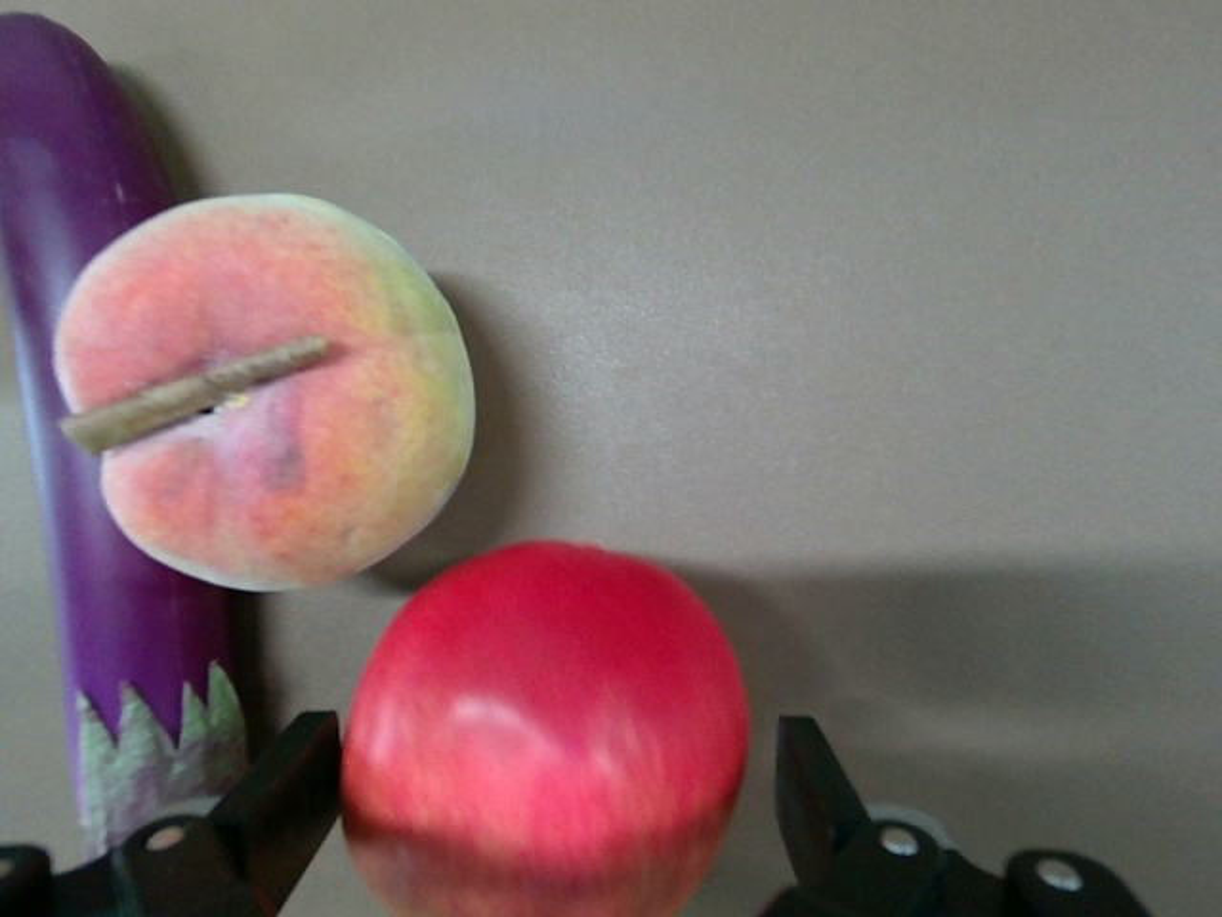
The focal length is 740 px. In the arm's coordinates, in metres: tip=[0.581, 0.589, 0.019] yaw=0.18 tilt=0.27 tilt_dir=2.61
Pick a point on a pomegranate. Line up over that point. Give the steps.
Pomegranate: pixel (543, 719)
Spot straight below the gripper: (567, 730)
Error right in the image: about 0.009 m, after correcting for the viewing angle (in raw pixels, the point is left of the landing spot)
Error up in the image: about 0.015 m
Image right, in the arm's axes = (cos(yaw), sin(yaw)) = (cos(0.18), sin(0.18)) = (0.984, 0.179)
Image up, in the arm's axes = (-sin(yaw), cos(yaw)) = (-0.179, 0.984)
Move = error right * image right + error up * image up = 0.009 * (0.984, 0.179) + 0.015 * (-0.179, 0.984) = (0.006, 0.016) m
New position = tip + move = (0.581, 0.589) + (0.006, 0.016) = (0.587, 0.605) m
Distance to move = sqrt(0.006^2 + 0.016^2) = 0.017 m
Lined up to begin with (within 0.02 m)? 0.017 < 0.02, so yes
